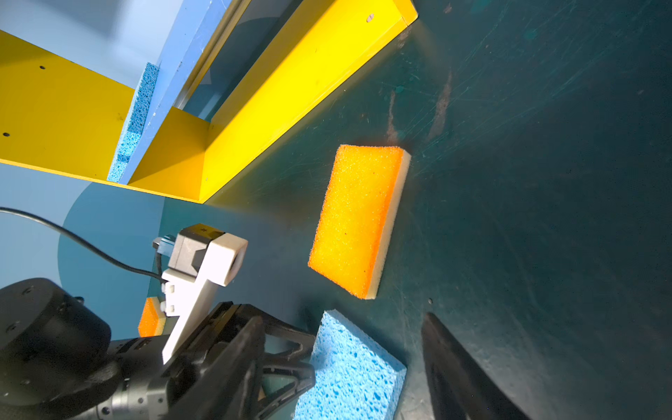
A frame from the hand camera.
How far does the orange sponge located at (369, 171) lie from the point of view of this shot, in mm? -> 205
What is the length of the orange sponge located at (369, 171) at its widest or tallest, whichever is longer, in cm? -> 11.6
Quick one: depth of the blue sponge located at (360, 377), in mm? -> 176
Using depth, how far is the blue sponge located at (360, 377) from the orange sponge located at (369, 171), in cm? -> 15.0
